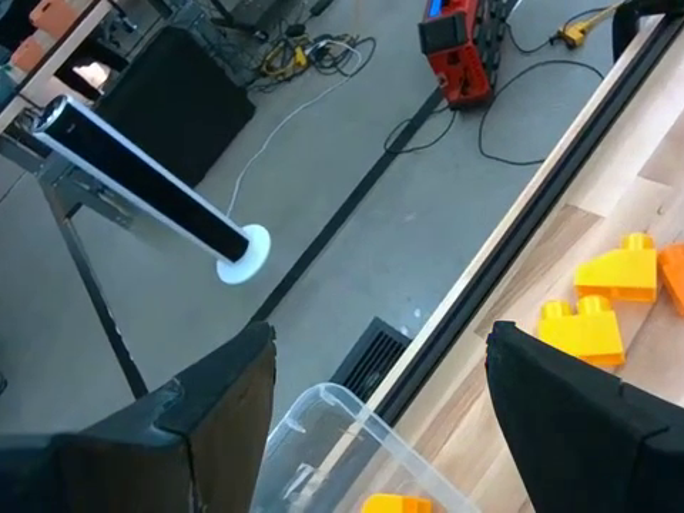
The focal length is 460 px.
Determine whether the point at (x=247, y=131) is positioned at a distance of less than 500 centimetres from the camera. Yes.
Can you measure the point at (x=77, y=458) to the point at (x=265, y=345)? 5.4 centimetres.
Compute the norm of the vector from the point at (x=247, y=131) to the point at (x=614, y=459). 266.5 centimetres.
What's the as-the-crow-flies distance from the point at (x=576, y=208) to the point at (x=324, y=114)? 192.4 centimetres.
Give me the depth of the point at (x=614, y=459). 6.3 centimetres.
